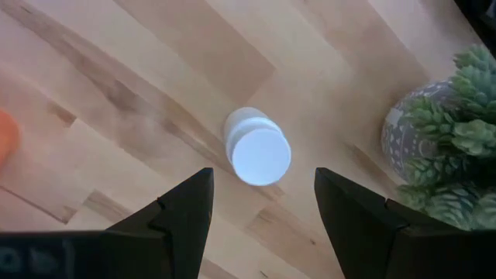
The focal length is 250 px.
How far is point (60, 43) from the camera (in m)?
0.183
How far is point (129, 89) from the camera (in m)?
0.197
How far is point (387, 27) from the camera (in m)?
0.209
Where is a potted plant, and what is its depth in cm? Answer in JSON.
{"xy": [447, 132], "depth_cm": 14.4}
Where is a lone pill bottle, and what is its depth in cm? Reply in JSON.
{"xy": [257, 151], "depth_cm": 14.9}
